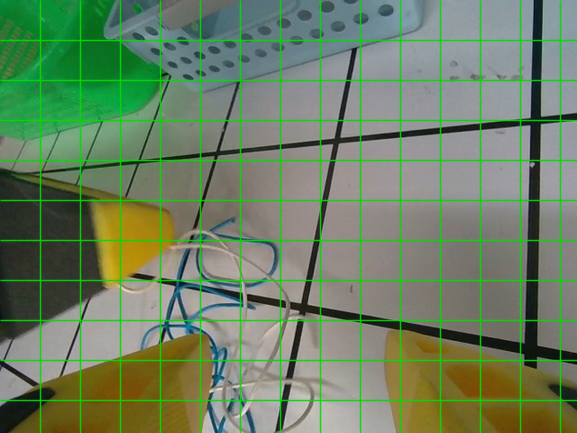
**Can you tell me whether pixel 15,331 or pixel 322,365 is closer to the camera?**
The nearer one is pixel 15,331.

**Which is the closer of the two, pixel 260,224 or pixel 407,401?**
Should be pixel 407,401.

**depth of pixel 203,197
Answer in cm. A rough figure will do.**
Somewhere near 26 centimetres.

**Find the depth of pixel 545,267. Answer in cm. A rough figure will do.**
The depth is 14 centimetres.

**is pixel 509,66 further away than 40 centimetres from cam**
No

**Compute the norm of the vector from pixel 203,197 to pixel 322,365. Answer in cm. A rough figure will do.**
Close to 15 centimetres.

